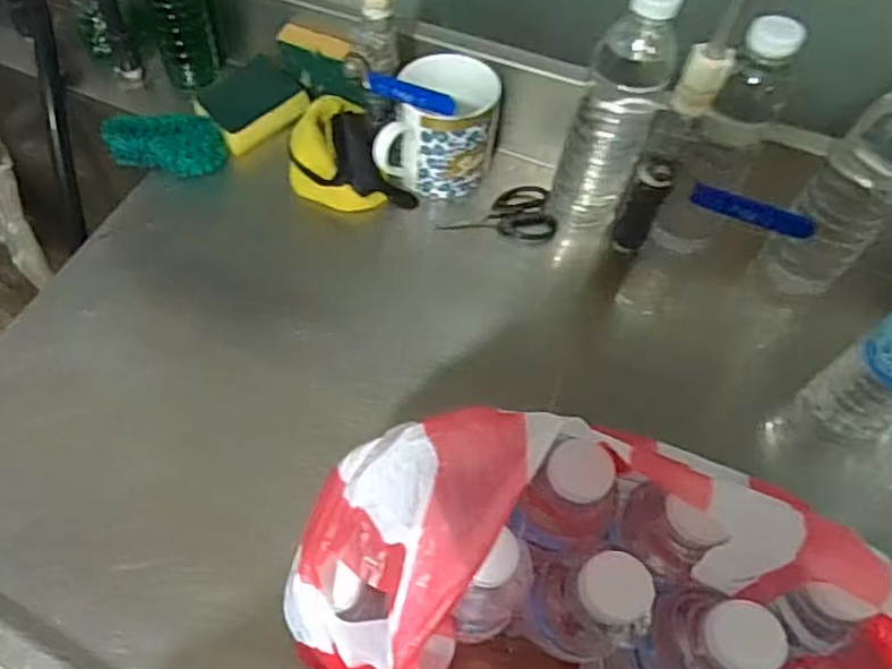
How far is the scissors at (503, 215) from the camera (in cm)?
65.2
